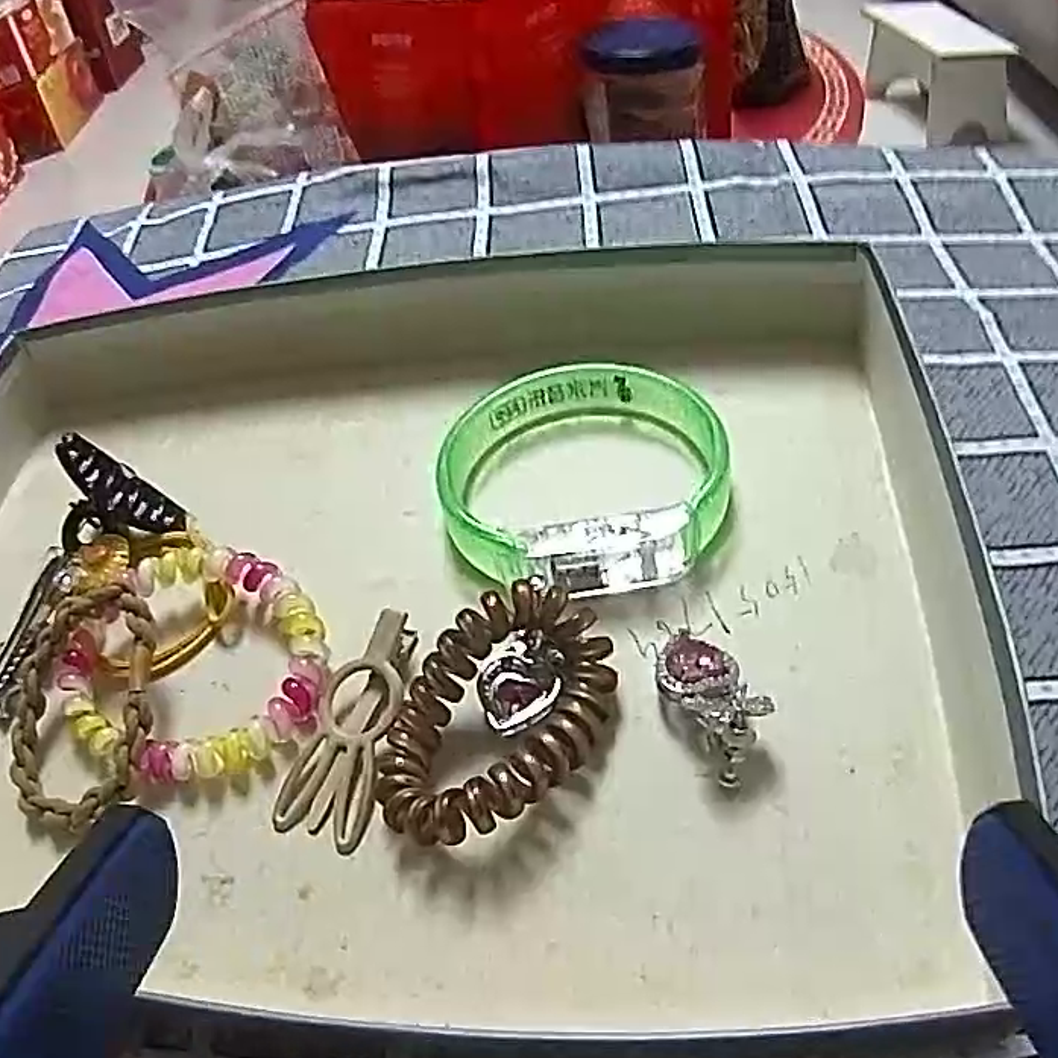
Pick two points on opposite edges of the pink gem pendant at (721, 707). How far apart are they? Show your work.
Physical size ~ 3.1 cm
Edges: (669, 631), (750, 749)
Size in the image = sqrt((750 - 669)**2 + (749 - 631)**2) = 143 px
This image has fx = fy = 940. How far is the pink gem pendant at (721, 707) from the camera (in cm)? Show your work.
Depth = focal length * physical size / size in the image = 940 * 3.1 / 143 = 20.4 cm
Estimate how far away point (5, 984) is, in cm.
6.7
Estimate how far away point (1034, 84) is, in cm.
147.3
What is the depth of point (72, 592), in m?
0.223
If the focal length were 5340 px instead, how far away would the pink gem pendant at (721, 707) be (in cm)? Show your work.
Depth = focal length * physical size / size in the image = 5340 * 3.1 / 143 = 115.8 cm
